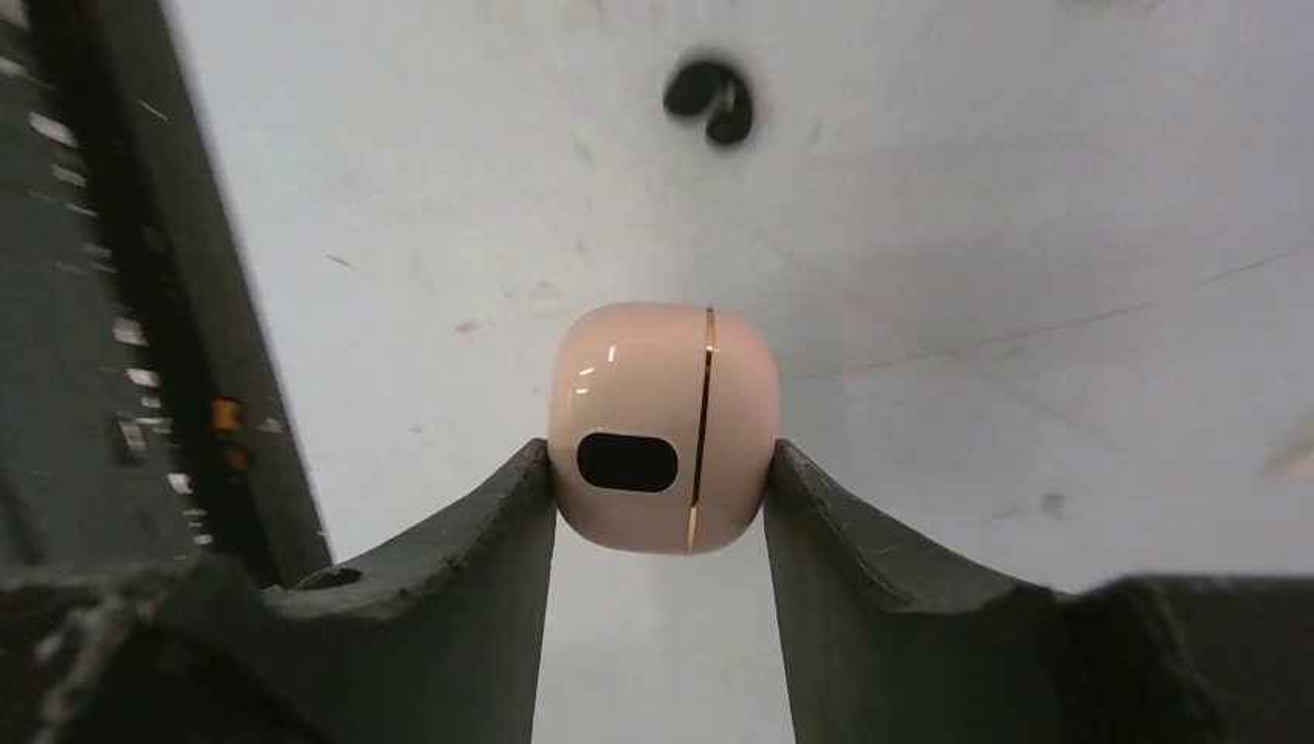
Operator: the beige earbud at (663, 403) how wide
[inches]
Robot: 1.7
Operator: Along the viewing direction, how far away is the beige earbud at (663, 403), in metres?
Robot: 0.121
